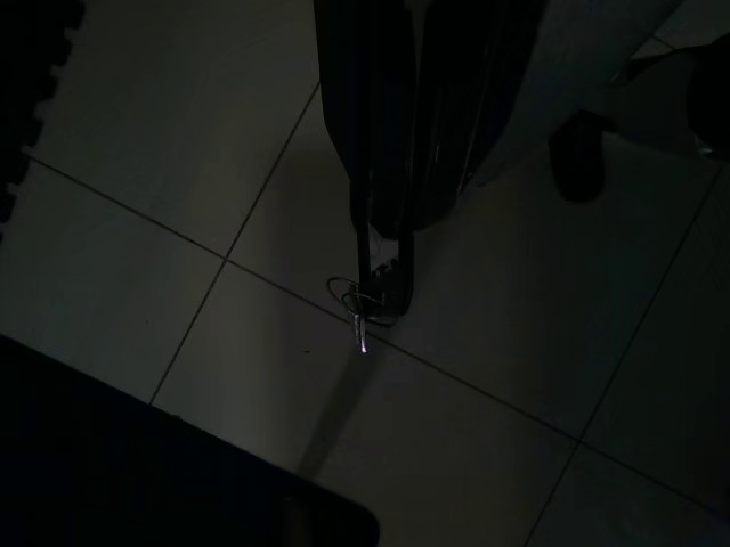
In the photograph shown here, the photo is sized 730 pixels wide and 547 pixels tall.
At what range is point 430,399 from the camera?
70.9cm

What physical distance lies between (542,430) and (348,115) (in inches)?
29.99

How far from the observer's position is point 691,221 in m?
0.703

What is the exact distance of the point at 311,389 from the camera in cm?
69.9

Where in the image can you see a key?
[357, 305]

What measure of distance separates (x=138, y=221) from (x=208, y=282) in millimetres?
134

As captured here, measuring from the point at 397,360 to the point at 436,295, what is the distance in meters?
0.117

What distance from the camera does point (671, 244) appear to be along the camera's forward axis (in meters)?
0.704

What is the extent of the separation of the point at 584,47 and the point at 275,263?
635mm

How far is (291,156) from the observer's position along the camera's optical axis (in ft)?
2.186

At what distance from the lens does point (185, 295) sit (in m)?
0.675

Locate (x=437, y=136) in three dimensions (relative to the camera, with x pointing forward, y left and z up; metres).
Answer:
(0.072, -0.012, 0.023)

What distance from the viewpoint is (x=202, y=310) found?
2.227 ft

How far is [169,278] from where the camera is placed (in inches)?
26.43

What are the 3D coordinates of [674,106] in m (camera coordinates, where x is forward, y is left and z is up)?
(0.401, -0.280, 0.159)
